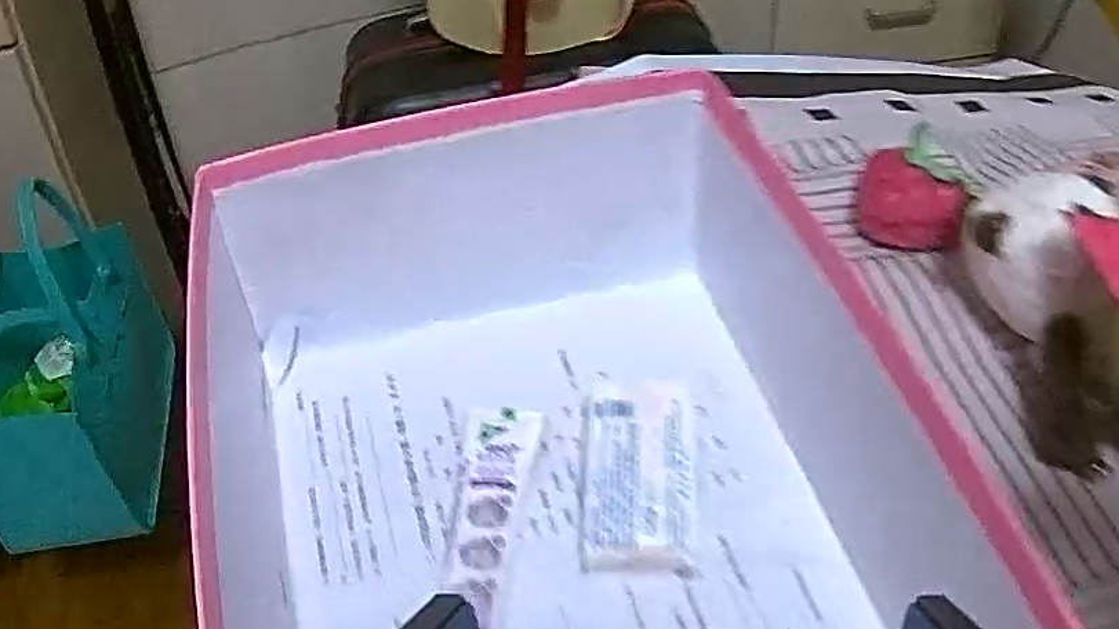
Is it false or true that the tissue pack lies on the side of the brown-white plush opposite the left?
false
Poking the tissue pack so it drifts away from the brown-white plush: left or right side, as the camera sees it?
right
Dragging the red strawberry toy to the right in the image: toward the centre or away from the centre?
away from the centre
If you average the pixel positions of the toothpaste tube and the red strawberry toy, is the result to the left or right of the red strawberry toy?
left
